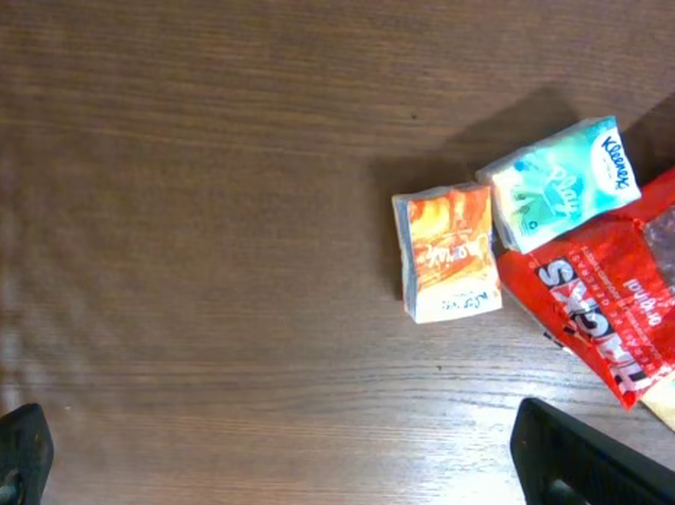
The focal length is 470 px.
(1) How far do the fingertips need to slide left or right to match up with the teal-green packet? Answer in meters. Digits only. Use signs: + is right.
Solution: 0.155
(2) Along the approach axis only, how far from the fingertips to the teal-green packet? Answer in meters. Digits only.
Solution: 0.184
